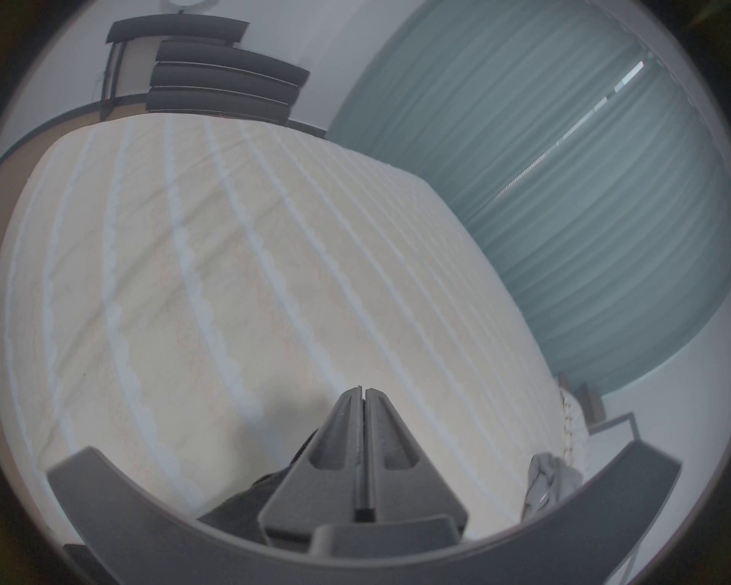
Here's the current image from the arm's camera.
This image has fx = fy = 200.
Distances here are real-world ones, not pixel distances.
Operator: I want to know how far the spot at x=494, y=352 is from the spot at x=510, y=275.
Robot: 99.4 cm
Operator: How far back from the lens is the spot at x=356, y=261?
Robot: 28.1 cm
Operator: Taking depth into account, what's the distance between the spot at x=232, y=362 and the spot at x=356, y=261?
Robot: 20.0 cm
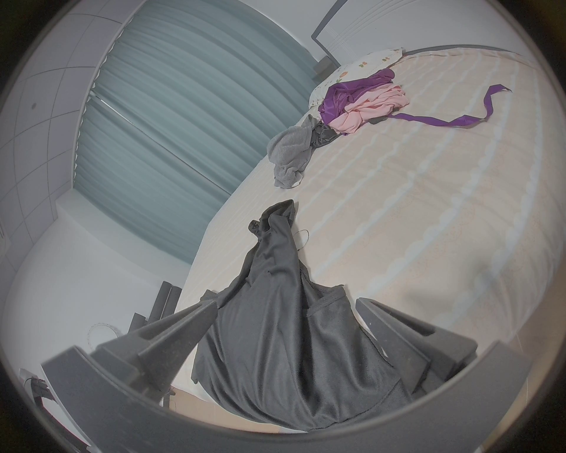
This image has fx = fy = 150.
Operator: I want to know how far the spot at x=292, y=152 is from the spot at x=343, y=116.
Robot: 19.1 cm
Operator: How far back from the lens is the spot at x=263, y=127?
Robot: 136.6 cm
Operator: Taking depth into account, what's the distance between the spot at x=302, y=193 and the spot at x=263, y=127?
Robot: 135.4 cm
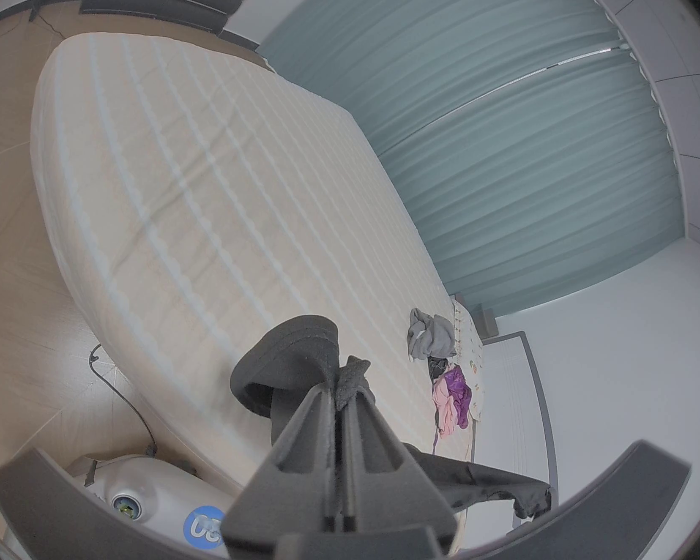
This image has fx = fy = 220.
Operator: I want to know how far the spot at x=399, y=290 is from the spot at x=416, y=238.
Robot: 64.9 cm
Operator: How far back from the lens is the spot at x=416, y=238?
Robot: 130.7 cm
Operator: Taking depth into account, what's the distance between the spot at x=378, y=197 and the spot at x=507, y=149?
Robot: 113.0 cm
